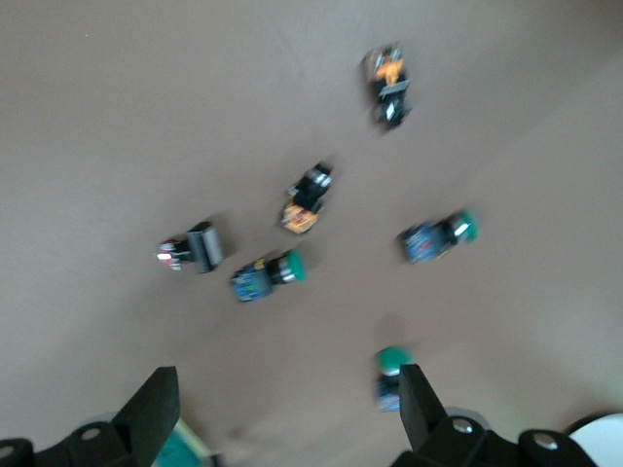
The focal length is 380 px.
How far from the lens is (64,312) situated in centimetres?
43.7

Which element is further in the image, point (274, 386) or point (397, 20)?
point (274, 386)

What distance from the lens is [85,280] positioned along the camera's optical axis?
16.84 inches

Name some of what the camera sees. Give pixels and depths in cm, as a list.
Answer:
- switch (175, 449): 46.1 cm

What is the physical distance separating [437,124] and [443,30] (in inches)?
3.64

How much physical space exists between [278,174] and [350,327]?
0.211 meters

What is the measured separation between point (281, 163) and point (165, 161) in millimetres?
122

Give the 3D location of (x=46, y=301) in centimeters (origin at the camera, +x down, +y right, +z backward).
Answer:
(7.6, -30.9, -43.1)

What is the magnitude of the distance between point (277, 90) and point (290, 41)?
1.92 inches

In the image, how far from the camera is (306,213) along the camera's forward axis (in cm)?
40.1

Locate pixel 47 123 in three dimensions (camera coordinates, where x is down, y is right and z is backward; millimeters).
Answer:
(-113, -269, -377)

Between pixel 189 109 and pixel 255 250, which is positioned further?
pixel 255 250

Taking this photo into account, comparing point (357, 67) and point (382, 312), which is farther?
point (382, 312)

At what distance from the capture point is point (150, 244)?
0.422 metres

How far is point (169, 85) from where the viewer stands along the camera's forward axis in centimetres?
37.6

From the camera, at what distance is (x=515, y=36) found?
0.390 metres

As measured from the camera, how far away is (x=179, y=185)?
40.6 cm

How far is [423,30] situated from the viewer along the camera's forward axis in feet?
1.250
